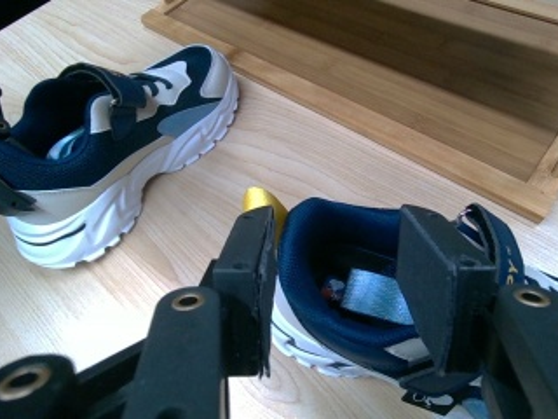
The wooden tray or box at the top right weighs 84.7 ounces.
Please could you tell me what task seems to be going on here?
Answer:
The gripper seems to be picking up or positioning a sneaker, perhaps to move it to the wooden tray or box.
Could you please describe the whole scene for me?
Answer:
Two navy, white and grey sneakers with chunky white soles rest on a pale wood-grain surface. Dark gripper jaws are positioned around the sneaker on the right, and part of a wooden tray or box is visible at the top right.
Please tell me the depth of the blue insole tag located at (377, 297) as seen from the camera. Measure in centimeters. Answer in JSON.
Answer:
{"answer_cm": 18.1}
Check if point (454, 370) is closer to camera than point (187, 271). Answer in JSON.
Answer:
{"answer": true}
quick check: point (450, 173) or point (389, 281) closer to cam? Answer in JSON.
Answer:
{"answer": "point (389, 281)"}
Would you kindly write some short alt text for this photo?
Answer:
A dark gripper reaches around one of two navy and white sneakers beside a wooden tray or box.
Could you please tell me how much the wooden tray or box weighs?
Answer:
84.7 ounces
